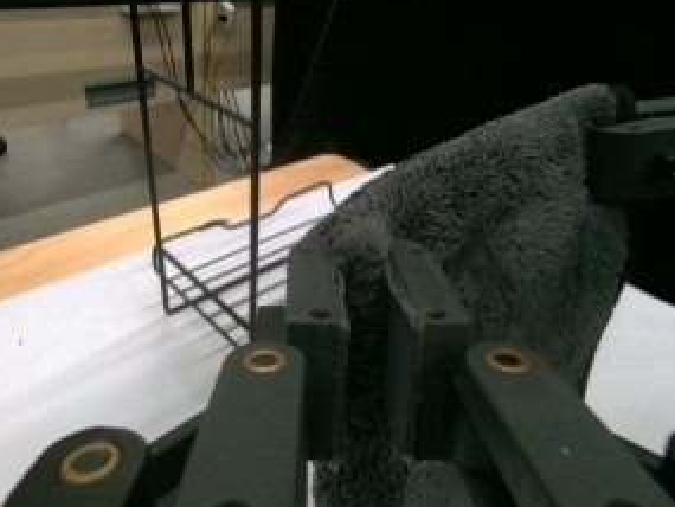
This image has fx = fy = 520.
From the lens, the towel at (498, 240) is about 14.8 cm away.
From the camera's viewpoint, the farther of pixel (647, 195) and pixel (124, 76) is pixel (124, 76).
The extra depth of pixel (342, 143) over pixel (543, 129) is 151.4 cm.
